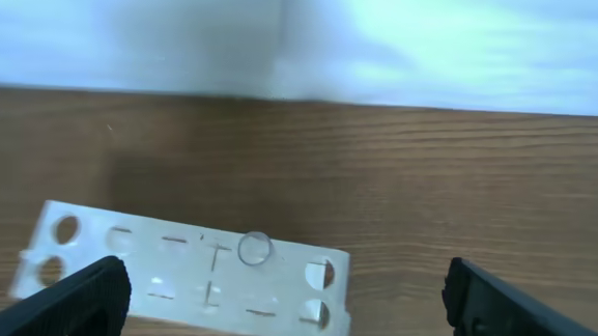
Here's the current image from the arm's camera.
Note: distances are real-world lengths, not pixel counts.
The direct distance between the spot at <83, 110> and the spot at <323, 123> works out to 22.8 centimeters.
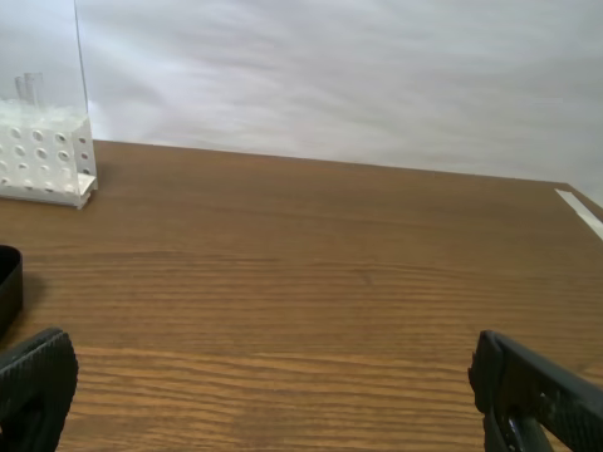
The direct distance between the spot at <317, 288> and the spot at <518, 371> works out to 30.4 centimeters.
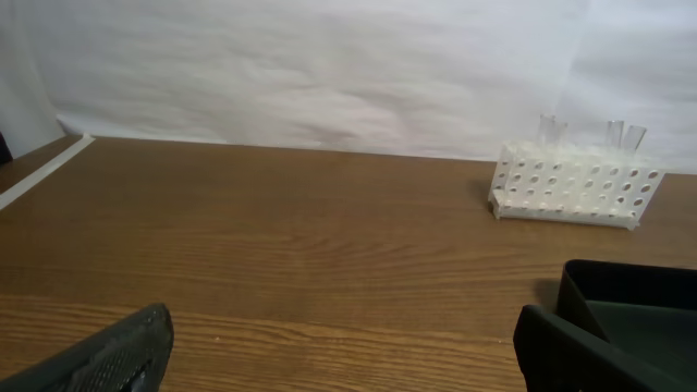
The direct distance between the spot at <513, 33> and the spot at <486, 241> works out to 32.6 centimeters.
